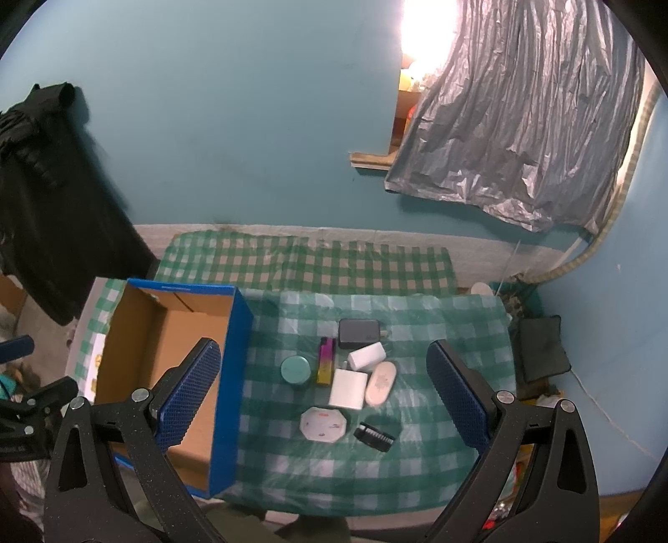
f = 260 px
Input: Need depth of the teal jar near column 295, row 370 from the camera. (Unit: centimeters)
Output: 34.1 cm
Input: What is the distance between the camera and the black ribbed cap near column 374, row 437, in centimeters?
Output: 29.2 cm
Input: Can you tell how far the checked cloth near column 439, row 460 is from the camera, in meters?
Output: 0.300 m
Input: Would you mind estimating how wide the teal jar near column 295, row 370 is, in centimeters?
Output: 4.3 cm
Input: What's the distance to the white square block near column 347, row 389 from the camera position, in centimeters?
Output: 35.6 cm
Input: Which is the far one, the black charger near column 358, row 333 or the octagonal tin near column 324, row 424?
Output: The black charger
